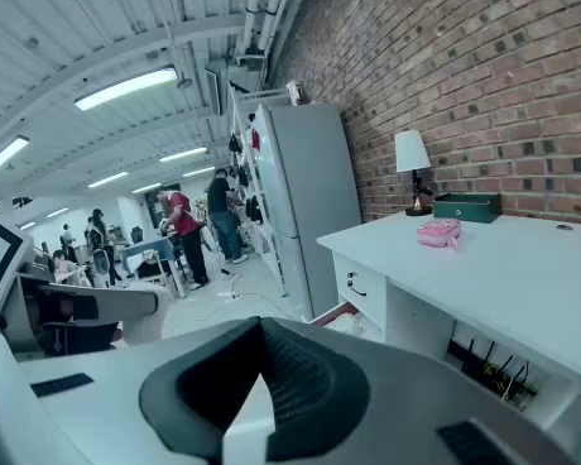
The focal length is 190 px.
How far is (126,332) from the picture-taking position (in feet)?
0.46

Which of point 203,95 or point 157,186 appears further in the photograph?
point 157,186

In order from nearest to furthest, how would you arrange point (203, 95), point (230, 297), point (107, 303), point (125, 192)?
point (107, 303) < point (230, 297) < point (203, 95) < point (125, 192)

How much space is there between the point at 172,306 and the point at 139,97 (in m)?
3.27

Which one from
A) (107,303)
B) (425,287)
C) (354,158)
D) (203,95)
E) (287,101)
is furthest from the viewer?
(203,95)

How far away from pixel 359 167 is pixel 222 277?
2.38 metres

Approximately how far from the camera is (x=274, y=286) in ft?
7.20

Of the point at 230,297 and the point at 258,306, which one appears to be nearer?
the point at 258,306

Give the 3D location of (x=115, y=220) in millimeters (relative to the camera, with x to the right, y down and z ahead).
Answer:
(-3850, -215, 3160)

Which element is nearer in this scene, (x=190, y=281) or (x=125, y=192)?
(x=190, y=281)

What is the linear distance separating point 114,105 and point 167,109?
0.99 metres

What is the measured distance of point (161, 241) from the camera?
1949mm

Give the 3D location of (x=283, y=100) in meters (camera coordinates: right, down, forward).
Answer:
(-0.030, -1.299, 1.644)

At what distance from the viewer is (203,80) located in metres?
2.26

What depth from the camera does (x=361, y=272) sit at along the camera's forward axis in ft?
2.29

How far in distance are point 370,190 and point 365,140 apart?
34.3 centimetres

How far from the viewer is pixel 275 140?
1.11 meters

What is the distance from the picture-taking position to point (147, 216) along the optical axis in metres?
3.43

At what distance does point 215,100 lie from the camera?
2524mm

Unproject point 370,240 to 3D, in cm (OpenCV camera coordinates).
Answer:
(30.6, 3.3, 72.1)

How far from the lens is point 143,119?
265.6 cm

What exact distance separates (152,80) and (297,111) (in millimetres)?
1860

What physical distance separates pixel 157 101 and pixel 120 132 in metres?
1.25
